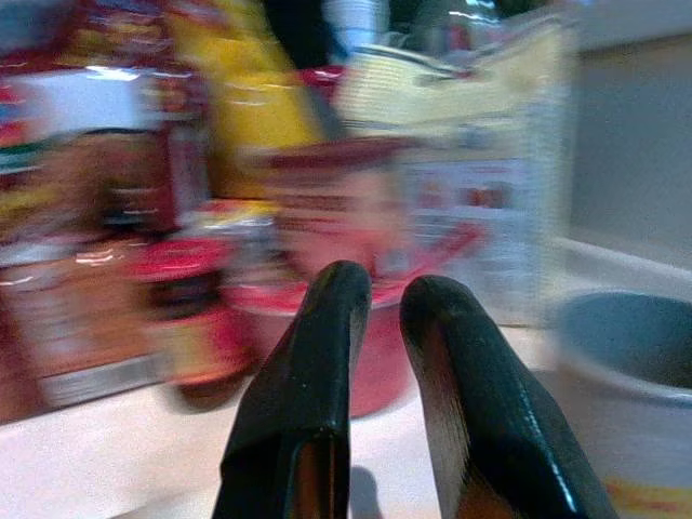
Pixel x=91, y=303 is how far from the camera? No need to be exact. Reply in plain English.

The depth is 29 cm.

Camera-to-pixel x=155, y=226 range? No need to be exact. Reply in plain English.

About 31 cm from the camera.

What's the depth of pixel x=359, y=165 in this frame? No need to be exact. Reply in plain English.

23 cm, roughly.

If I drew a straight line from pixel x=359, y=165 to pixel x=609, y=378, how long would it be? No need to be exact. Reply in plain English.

Best guess: 15 cm.

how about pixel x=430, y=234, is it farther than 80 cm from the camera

No

